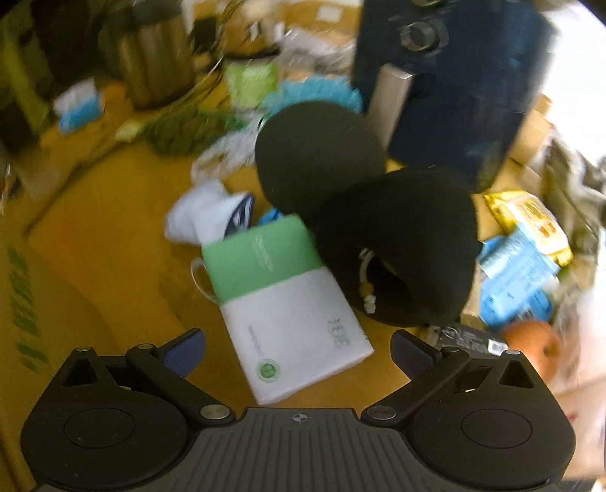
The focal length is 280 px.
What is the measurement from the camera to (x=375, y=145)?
0.236 metres

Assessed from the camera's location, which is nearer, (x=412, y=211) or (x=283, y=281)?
(x=412, y=211)

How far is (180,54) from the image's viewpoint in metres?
0.384

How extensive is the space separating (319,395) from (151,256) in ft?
0.710

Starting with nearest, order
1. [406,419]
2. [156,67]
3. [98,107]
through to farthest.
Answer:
[406,419], [156,67], [98,107]

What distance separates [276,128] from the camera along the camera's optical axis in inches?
9.26

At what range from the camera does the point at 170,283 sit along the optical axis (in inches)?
10.20

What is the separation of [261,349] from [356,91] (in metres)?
0.308

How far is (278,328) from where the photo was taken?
0.609 feet

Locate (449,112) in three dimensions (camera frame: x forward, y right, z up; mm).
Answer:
(236, 157, 157)

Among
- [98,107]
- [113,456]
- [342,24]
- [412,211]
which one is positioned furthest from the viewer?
[342,24]

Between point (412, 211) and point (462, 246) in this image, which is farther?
point (462, 246)

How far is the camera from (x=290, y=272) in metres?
0.207

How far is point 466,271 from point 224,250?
0.612 ft

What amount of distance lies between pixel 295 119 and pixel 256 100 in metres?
0.195

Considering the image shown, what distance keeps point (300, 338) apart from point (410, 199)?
112 mm

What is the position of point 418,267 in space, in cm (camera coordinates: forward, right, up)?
(17.2, 7.6, -0.3)

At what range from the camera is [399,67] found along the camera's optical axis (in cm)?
21.8

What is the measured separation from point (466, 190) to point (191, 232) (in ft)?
0.757

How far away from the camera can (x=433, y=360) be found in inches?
3.73

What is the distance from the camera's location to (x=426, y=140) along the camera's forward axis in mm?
280

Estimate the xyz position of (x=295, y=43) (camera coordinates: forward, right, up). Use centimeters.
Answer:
(43.7, -0.6, 43.1)

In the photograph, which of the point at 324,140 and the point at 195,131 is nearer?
the point at 324,140
